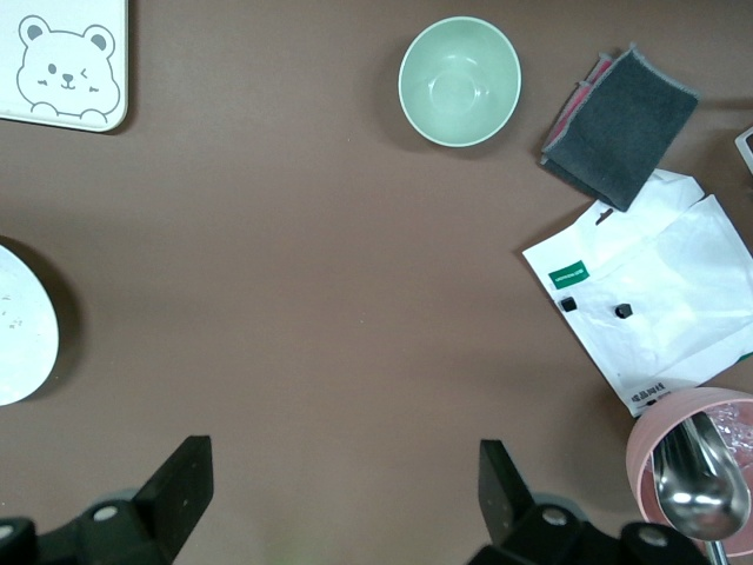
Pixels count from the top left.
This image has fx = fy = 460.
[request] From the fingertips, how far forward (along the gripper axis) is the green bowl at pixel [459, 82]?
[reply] 349 mm
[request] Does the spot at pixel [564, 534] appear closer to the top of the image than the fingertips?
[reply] no
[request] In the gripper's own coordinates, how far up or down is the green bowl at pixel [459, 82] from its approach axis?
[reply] up: 236 mm
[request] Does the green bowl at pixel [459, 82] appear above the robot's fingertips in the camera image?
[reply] yes
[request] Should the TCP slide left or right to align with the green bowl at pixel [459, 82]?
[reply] right
